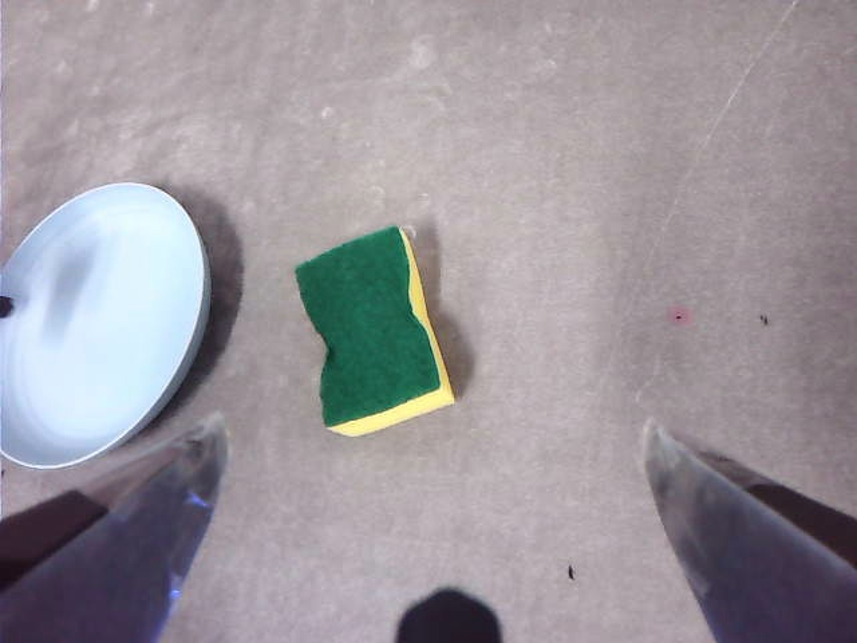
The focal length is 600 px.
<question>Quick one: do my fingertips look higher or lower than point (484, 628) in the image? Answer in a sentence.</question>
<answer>The fingertips are higher in the image.</answer>
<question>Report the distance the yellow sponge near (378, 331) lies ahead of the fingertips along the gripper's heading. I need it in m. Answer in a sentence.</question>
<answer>Measured along the approach axis, the fingertips are short of the yellow sponge near (378, 331) by 0.179 metres.</answer>
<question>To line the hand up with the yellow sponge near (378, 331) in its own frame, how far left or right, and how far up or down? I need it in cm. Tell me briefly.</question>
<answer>Go 3.2 centimetres left and 4.8 centimetres down.</answer>
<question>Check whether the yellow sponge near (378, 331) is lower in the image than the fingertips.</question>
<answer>No.</answer>
